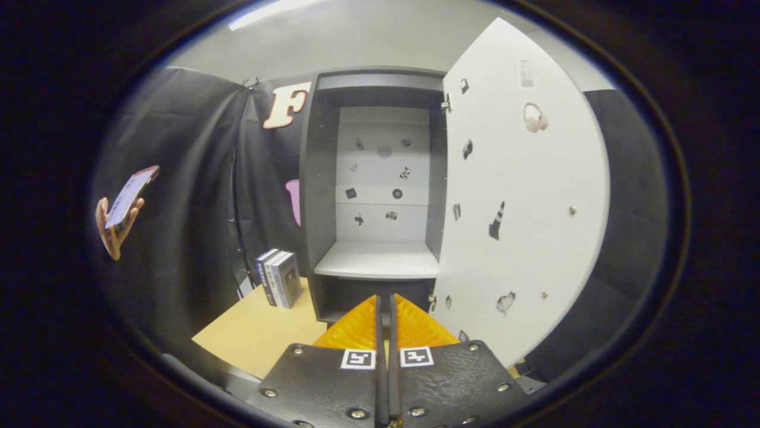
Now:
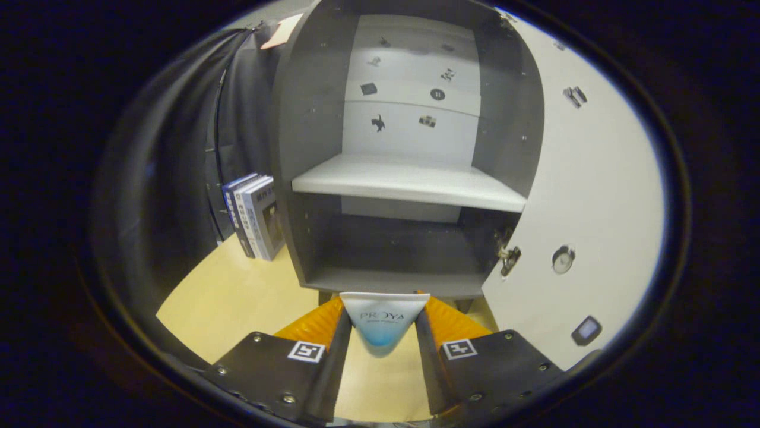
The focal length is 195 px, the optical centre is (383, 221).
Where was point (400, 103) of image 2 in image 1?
[372, 204]
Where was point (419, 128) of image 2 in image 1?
[386, 221]
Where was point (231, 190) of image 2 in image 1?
[262, 262]
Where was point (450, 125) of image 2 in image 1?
[407, 216]
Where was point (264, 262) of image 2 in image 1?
[284, 309]
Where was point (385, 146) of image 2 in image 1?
[365, 236]
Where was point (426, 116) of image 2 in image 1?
[390, 212]
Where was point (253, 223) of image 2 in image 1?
[278, 284]
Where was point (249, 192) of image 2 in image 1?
[276, 264]
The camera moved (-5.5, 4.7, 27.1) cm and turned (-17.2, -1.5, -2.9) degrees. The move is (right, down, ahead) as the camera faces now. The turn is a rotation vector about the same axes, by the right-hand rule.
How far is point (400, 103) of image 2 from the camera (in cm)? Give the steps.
Same point in image 1: (372, 204)
Lens distortion: too large to triangulate
Estimated depth ≈ 39.7 cm
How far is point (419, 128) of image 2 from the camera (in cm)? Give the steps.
Same point in image 1: (386, 221)
Lens distortion: too large to triangulate
Estimated depth ≈ 42.6 cm
